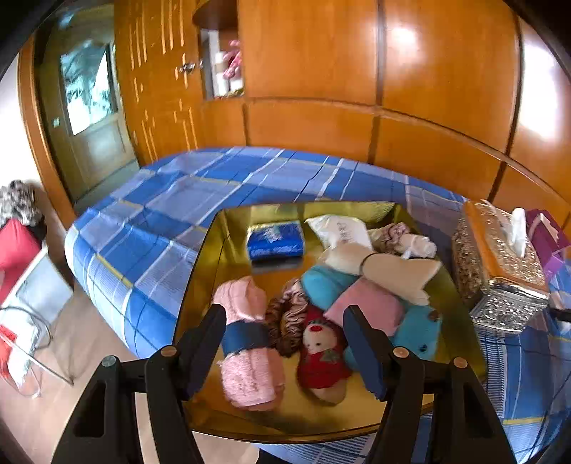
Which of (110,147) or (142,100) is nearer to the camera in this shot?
(142,100)

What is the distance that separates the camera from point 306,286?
20.4 centimetres

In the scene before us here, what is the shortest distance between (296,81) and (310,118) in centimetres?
11.3

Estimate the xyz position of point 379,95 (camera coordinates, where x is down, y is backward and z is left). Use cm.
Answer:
(-37.2, -39.9, -23.2)

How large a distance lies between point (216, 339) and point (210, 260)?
181 mm

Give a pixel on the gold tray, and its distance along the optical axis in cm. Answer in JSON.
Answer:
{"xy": [221, 246], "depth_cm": 30.6}

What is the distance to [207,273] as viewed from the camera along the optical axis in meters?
0.250

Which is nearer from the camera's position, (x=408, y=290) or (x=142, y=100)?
(x=408, y=290)

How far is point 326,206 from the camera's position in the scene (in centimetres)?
30.6

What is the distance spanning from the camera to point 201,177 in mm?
501

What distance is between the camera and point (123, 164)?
256.5 centimetres

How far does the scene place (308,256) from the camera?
293 millimetres

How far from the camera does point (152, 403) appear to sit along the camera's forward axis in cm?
4.5

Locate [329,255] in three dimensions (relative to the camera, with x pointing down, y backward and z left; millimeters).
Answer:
(6, -217, -46)

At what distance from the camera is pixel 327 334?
171mm

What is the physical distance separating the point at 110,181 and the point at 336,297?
3498 mm

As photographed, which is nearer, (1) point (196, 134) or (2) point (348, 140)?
(2) point (348, 140)

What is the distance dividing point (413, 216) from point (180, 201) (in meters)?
0.465
